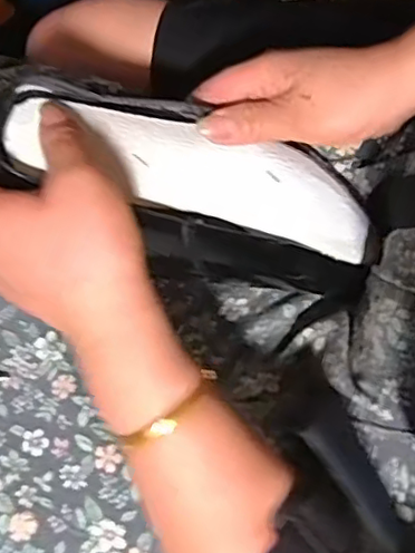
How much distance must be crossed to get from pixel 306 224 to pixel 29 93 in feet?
0.575

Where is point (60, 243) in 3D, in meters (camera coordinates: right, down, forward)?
(-0.066, -0.016, 0.288)

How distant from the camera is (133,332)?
0.288 meters

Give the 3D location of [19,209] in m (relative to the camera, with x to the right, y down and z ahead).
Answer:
(-0.087, -0.032, 0.293)

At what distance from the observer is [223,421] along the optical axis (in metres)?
0.300

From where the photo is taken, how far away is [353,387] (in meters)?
0.369

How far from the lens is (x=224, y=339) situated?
0.414m

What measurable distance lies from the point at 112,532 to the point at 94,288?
0.225 m

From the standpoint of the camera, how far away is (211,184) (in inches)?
14.39

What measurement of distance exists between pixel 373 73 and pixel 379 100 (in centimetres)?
1.6

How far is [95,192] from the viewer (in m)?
0.291

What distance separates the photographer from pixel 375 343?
36.3 cm

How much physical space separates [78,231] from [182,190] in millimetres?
87

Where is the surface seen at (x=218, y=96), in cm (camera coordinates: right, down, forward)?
(0.7, -11.1, 38.4)

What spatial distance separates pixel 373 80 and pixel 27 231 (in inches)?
7.99

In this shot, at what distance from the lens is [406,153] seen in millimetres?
406

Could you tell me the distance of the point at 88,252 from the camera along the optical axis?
0.949ft

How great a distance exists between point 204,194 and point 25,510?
24.4cm
